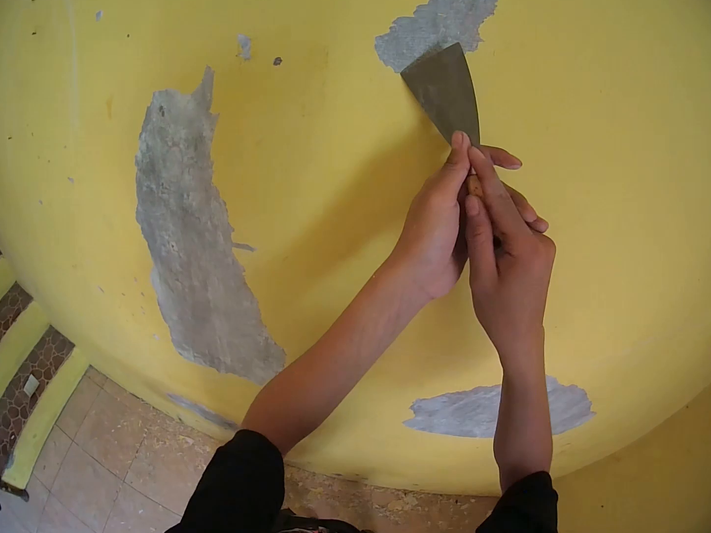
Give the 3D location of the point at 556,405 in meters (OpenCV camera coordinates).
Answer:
(0.451, 0.309, 0.515)

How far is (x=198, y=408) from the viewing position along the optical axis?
936 millimetres

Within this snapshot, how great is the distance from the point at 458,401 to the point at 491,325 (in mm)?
420

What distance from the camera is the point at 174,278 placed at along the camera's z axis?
47.1cm

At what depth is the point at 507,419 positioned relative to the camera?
26.2 centimetres

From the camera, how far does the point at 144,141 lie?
303 mm

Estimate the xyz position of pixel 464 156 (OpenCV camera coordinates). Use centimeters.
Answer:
(8.1, -8.2, 20.5)

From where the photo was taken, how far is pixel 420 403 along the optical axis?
1.902 ft

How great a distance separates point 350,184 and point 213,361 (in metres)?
0.559

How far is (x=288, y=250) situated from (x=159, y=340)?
55.8 centimetres

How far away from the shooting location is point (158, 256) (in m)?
0.437

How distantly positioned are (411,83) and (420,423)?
0.687 m

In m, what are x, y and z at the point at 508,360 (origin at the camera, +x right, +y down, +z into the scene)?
(0.128, 0.078, 0.221)

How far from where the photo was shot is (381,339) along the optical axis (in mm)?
251

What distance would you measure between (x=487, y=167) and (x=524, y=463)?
0.343 meters

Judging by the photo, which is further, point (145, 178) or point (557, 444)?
point (557, 444)

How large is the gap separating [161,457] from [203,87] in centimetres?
162.8

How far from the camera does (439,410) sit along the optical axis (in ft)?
1.931

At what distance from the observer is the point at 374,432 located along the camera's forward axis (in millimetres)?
725
